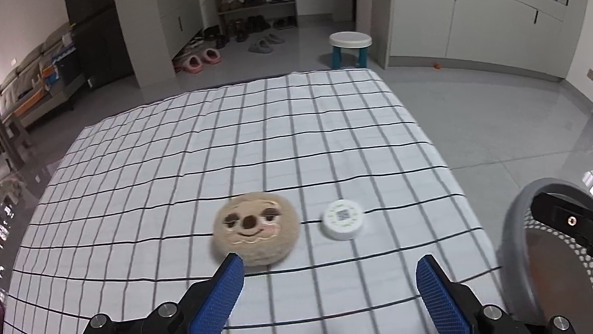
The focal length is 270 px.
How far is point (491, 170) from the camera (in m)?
0.931
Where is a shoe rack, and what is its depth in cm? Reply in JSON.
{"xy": [256, 5], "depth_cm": 203.3}
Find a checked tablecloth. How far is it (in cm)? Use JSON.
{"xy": [200, 157], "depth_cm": 31.8}
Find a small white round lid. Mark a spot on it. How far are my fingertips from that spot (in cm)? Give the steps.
Where the fingertips would meet: pixel (330, 256), depth ≈ 13.1 cm
Small white round lid: pixel (343, 218), depth ≈ 24.0 cm
Ahead = object depth - fingertip depth = 24.0 - 13.1 = 10.9 cm
Right of the fingertips ≈ 1.1 cm
Down from the fingertips ≈ -0.7 cm
Straight-line distance = √(ahead² + right² + down²) = √(10.9² + 1.1² + (-0.7)²) = 11.0 cm
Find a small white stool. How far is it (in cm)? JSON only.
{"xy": [350, 40], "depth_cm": 137.0}
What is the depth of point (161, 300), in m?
0.191
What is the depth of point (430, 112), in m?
1.200
